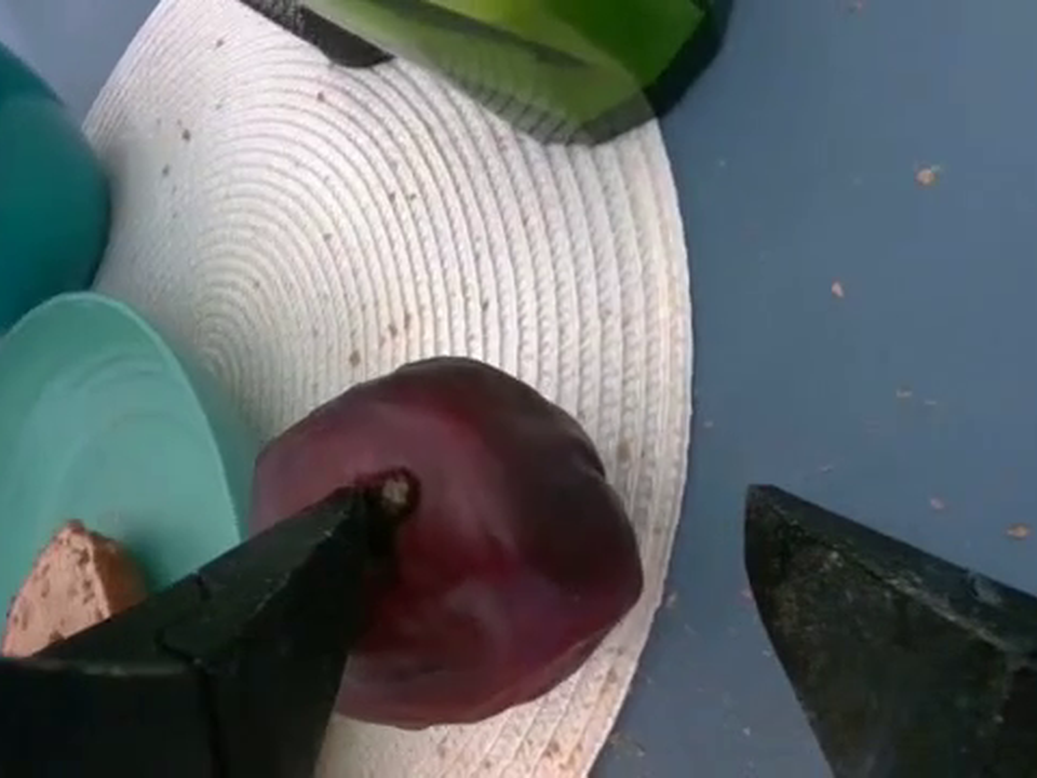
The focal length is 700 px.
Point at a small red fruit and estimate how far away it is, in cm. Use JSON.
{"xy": [463, 539], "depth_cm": 9.8}
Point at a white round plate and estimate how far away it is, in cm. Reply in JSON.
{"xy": [418, 258], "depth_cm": 20.1}
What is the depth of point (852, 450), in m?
0.131
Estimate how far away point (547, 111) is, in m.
0.153
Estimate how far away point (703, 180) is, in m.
0.155
